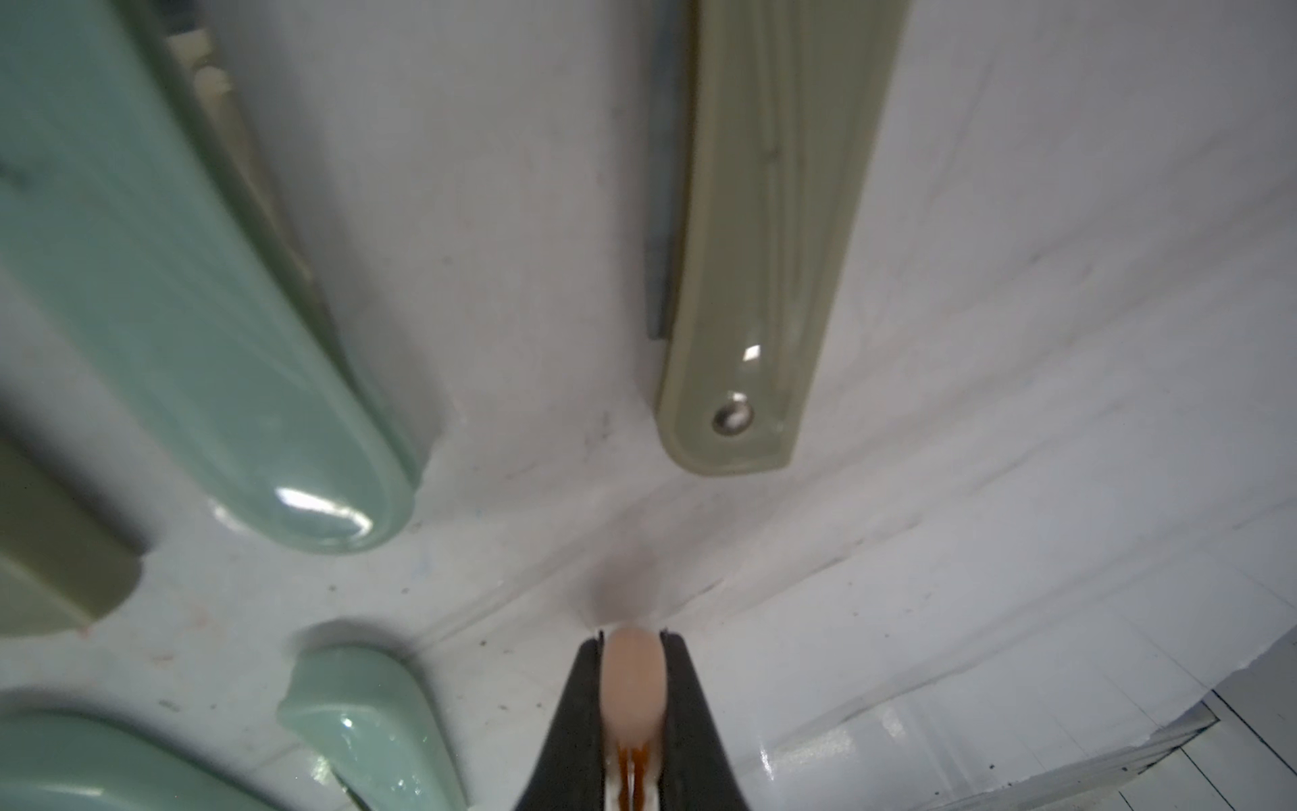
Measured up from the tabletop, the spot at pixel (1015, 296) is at 0 millimeters.
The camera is 54 millimeters above the tabletop.
